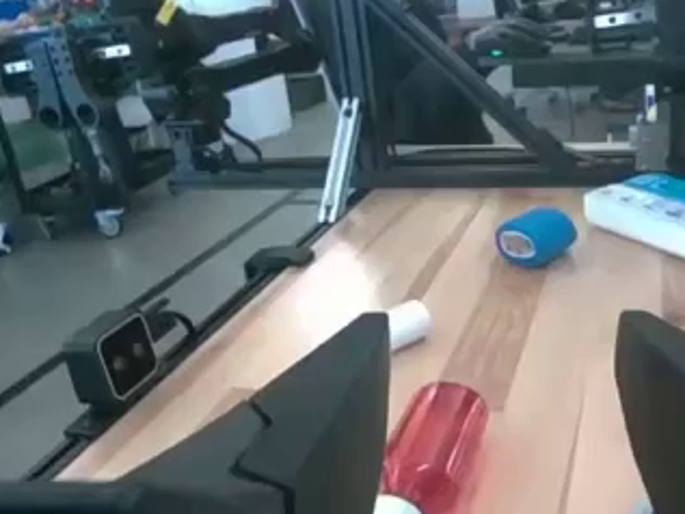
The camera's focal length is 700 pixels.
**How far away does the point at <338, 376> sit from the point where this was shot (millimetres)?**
Roughly 82 mm.

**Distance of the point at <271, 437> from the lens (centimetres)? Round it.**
7 cm.

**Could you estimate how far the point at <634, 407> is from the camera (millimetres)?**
Approximately 94 mm.

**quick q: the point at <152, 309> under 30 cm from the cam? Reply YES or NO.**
NO.

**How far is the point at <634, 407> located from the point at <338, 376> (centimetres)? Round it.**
It's about 4 cm.

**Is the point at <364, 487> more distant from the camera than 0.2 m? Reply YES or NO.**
NO.

